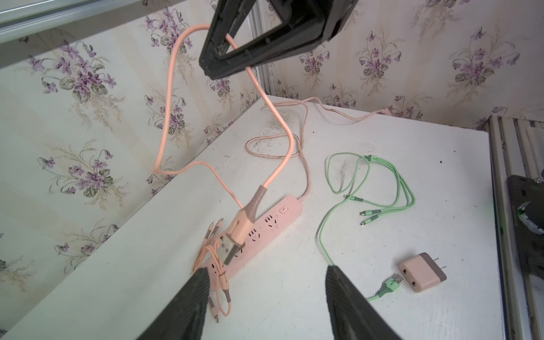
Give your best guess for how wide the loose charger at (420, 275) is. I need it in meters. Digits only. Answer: 0.051
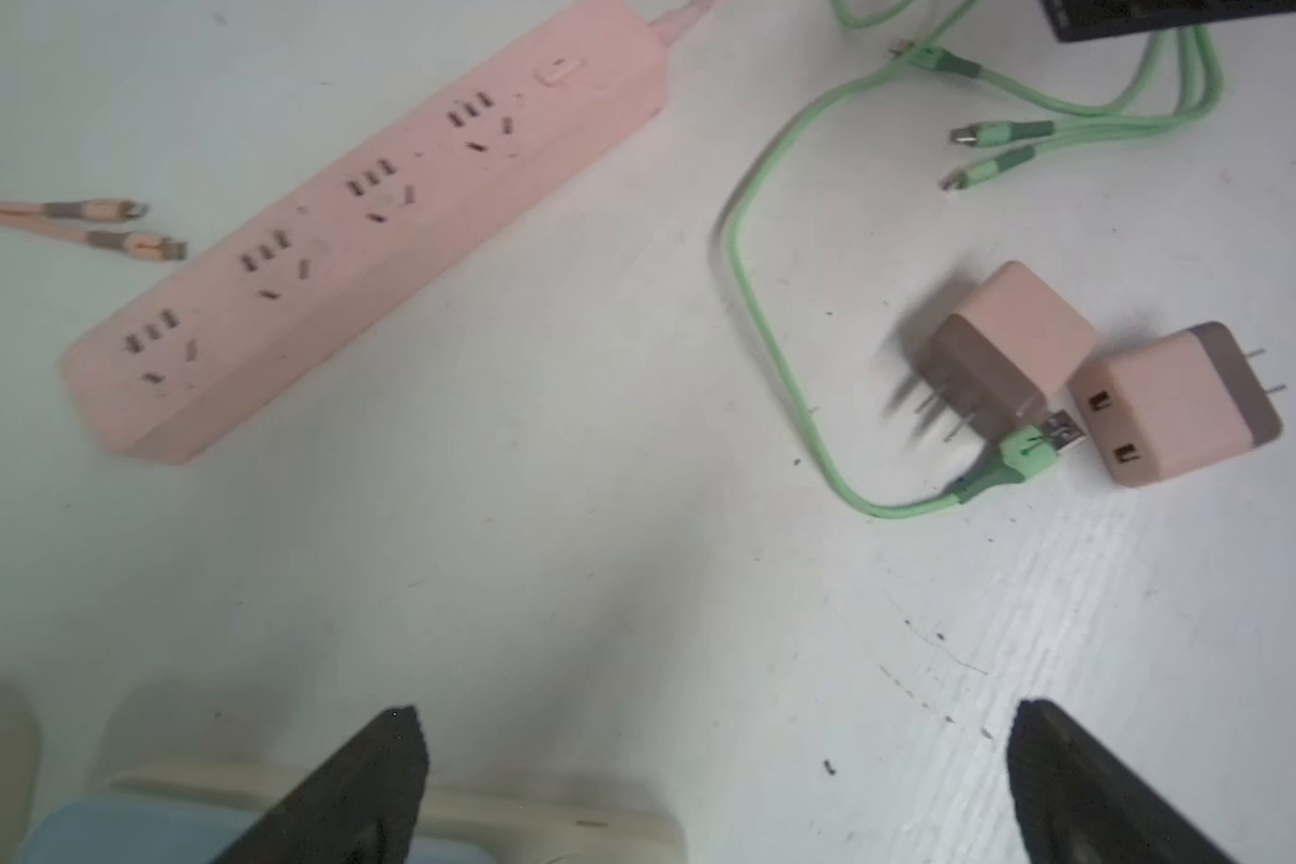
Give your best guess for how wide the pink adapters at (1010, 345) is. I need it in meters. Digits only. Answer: 0.052
